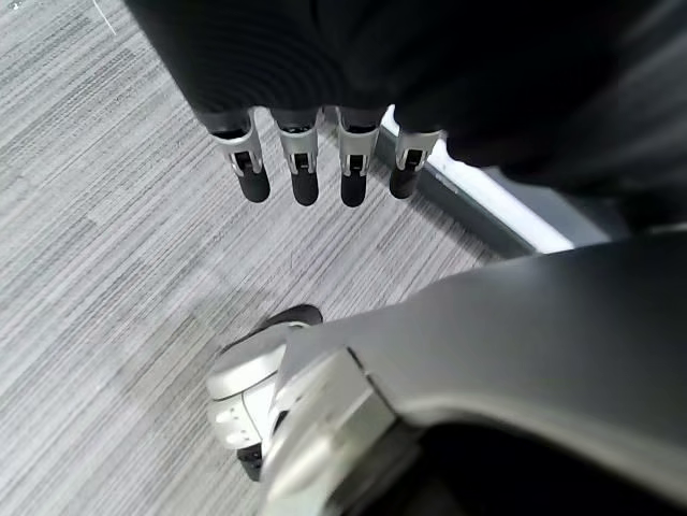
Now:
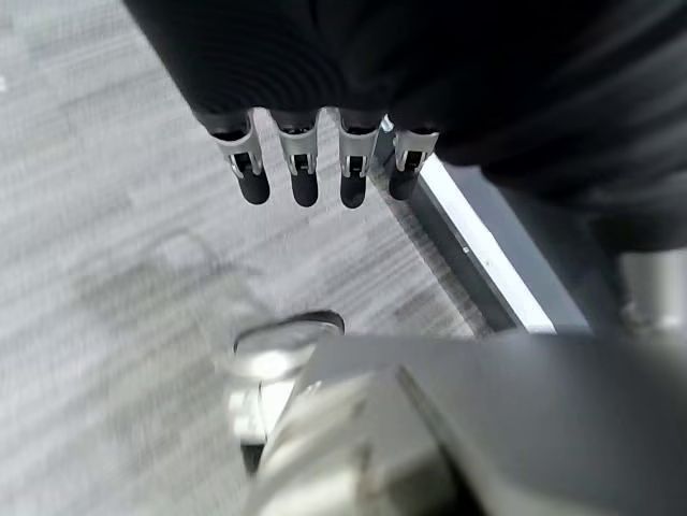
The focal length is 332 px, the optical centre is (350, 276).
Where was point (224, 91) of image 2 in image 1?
on the gripper
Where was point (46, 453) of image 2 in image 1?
[127, 478]
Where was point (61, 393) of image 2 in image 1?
[121, 423]
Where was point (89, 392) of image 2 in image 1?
[145, 414]
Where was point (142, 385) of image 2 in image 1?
[189, 392]
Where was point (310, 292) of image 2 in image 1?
[312, 259]
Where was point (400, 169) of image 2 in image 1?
on the gripper
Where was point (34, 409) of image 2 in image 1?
[102, 444]
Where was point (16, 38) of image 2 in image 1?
out of view
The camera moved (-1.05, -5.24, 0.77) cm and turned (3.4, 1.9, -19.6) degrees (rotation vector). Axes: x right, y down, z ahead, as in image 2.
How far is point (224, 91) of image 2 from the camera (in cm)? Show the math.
Match in image 1: it moves with the camera, so can't triangulate
Depth ~ 7.7 cm
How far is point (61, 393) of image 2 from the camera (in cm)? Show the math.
Match in image 1: (121, 423)
Lens distortion: small
Without the rotation = (121, 423) rotated by (-3.4, -1.9, 19.6) degrees = (58, 358)
Parallax in y = 358 - 393 = -35 px
Pixels from centre = 358 - 276 = 82 px
Depth = (focal length * move down - pixels from centre * move ahead) / parallax = (332 * (-5.24) - 82 * 0.77) / (-35) = (-1739.68 - 63.14) / (-35) = -1802.82 / (-35) = 51.5 cm
